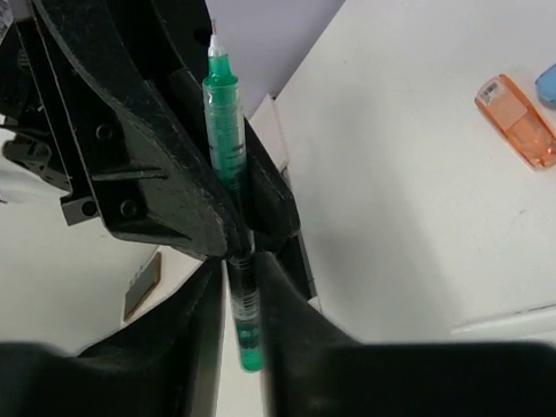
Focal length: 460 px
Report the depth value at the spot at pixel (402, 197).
about 383 mm
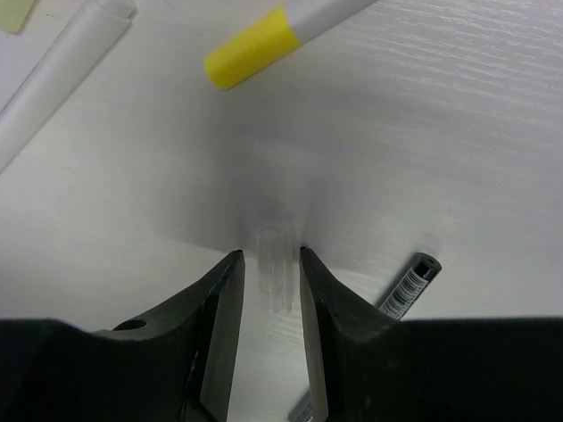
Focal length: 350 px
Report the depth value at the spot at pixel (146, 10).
about 118 mm
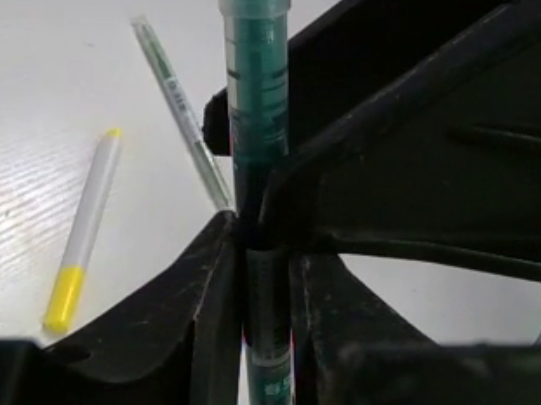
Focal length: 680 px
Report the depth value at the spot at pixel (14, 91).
about 384 mm
